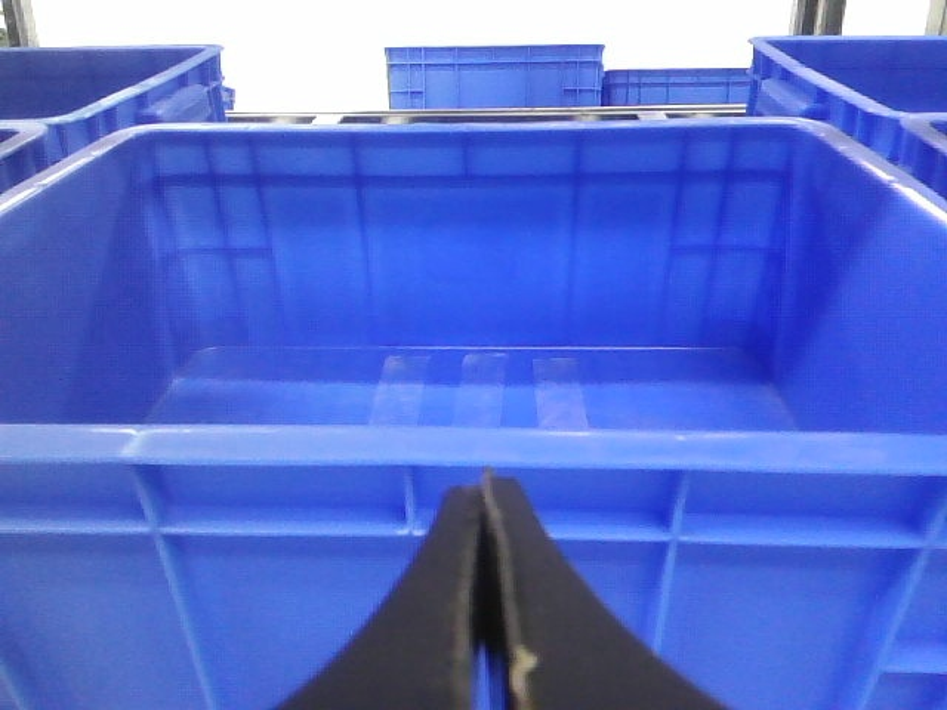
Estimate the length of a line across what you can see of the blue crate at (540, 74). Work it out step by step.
True size ≈ 42.3 cm
Opposite edges: (388, 78), (601, 74)
Size in the image = sqrt((601 - 388)^2 + (78 - 74)^2) = 213 px
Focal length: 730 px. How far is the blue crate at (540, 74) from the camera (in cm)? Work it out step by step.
Distance = focal length * true size / size in the image = 730 * 42.3 / 213 = 145.0 cm
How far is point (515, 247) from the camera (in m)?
0.482
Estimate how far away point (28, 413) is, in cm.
35.0
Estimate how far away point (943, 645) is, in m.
0.214
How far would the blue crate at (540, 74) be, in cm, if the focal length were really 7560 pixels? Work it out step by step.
Distance = focal length * true size / size in the image = 7560 * 42.3 / 213 = 1501.4 cm
